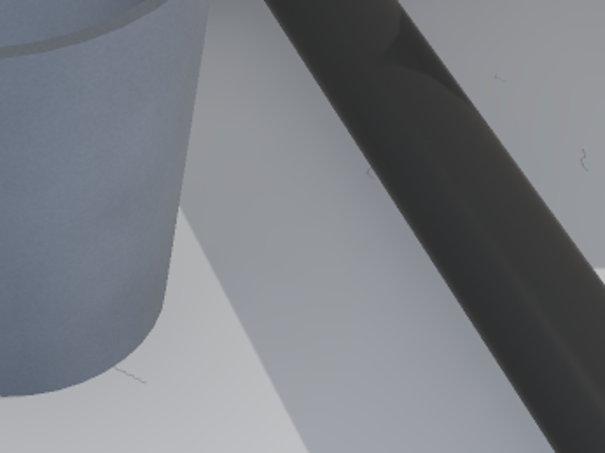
[request] Is the cup located at (11, 147) or is the spot at (602, 30) the farther one from the camera? Reply in plain English.
[reply] the spot at (602, 30)
[request] Determine the distance from the spot at (151, 30) to the hammer located at (513, 238). Reply in plain English.
[reply] The distance is about 9.0 centimetres.
[request] What is the direct line distance between the cup located at (11, 147) and the spot at (322, 56)? Reply in plain English.
[reply] roughly 11.8 centimetres
[request] Between the spot at (151, 30) and the hammer located at (513, 238), which is at greater depth? Reply in plain English.
[reply] The hammer located at (513, 238) is farther.
